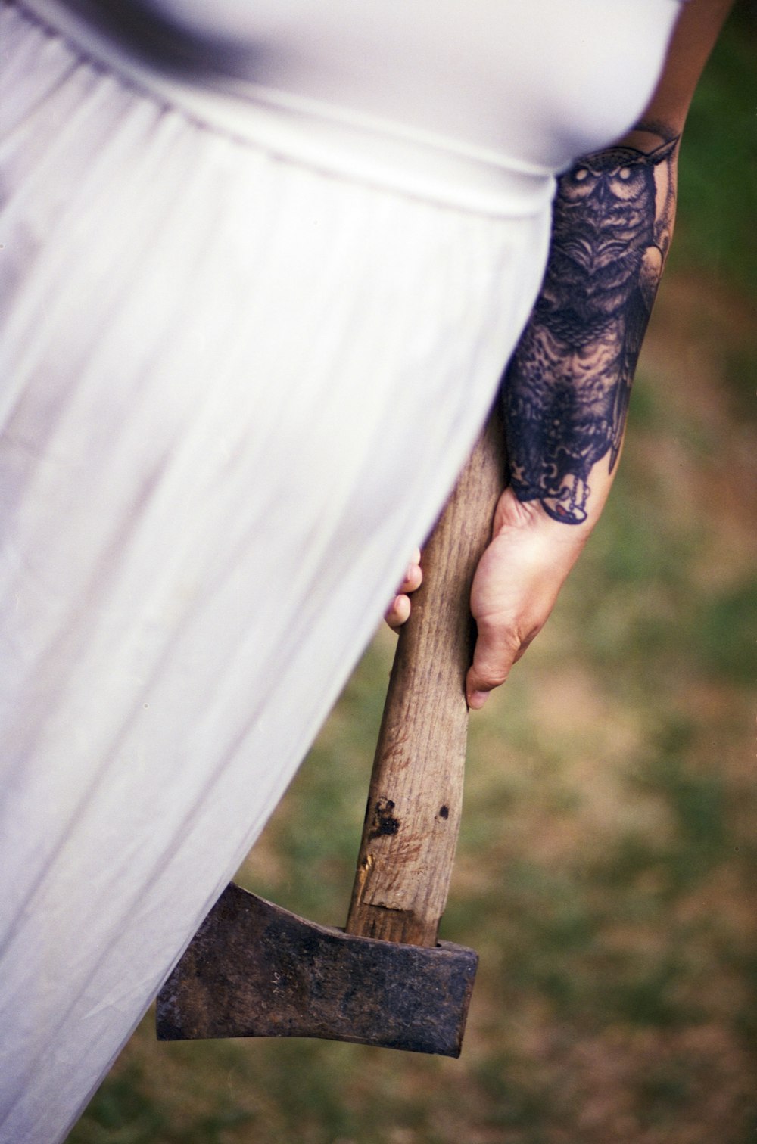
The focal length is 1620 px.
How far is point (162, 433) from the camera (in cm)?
78.1
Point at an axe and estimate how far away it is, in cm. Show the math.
Pixel: (395, 849)
Edge pixels: (303, 1032), (500, 428)
Size in pixels = sqrt((500 - 303)**2 + (1032 - 428)**2) = 635 px
Real size ~ 38.1 cm
Depth = focal length * real size / size in pixels = 1620 * 38.1 / 635 = 97.2 cm
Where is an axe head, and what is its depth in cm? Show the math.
Pixel: (313, 982)
Edge pixels: (176, 968), (468, 998)
Size in pixels = sqrt((468 - 176)**2 + (998 - 968)**2) = 294 px
Real size ~ 17.8 cm
Depth = focal length * real size / size in pixels = 1620 * 17.8 / 294 = 98.1 cm
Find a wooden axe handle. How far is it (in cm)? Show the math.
Pixel: (428, 725)
Edge pixels: (387, 940), (493, 415)
Size in pixels = sqrt((493 - 387)**2 + (940 - 415)**2) = 536 px
Real size ~ 32.1 cm
Depth = focal length * real size / size in pixels = 1620 * 32.1 / 536 = 97.0 cm
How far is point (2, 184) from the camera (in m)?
0.775
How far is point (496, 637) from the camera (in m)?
0.957
